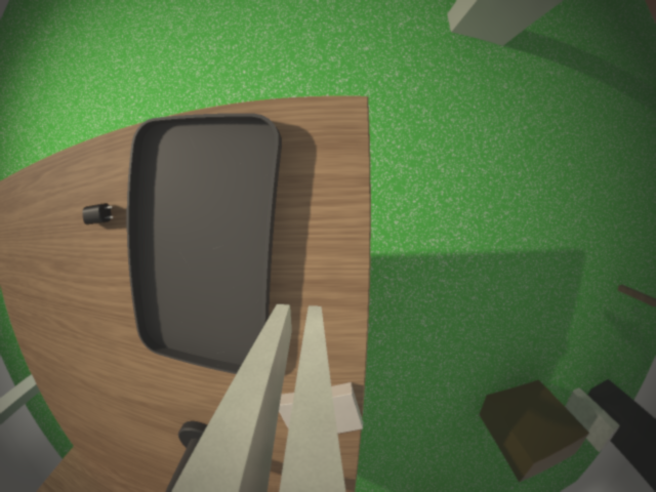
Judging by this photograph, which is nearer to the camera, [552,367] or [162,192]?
[162,192]

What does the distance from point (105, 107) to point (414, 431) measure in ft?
8.696

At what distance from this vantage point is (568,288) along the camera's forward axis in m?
1.173

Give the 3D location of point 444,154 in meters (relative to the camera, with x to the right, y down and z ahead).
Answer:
(0.506, -0.399, 1.053)

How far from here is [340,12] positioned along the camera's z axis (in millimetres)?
925

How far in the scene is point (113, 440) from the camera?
0.372 metres

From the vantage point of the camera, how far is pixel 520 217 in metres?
1.100

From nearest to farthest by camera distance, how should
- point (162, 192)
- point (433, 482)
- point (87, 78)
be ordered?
point (162, 192)
point (87, 78)
point (433, 482)

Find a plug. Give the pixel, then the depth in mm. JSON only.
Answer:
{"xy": [96, 213], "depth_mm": 250}

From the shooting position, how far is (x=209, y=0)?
89.2cm

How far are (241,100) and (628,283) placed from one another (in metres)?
2.959

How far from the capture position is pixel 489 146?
3.409ft

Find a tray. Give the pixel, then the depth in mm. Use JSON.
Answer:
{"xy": [202, 234], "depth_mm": 275}

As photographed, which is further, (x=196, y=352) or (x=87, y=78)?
(x=87, y=78)

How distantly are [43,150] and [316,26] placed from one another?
6.360ft

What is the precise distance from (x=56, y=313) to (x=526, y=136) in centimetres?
179.1

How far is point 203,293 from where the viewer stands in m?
0.289

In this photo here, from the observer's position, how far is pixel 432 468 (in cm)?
145.4

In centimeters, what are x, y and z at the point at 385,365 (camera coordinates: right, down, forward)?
(29.1, 60.1, 124.7)
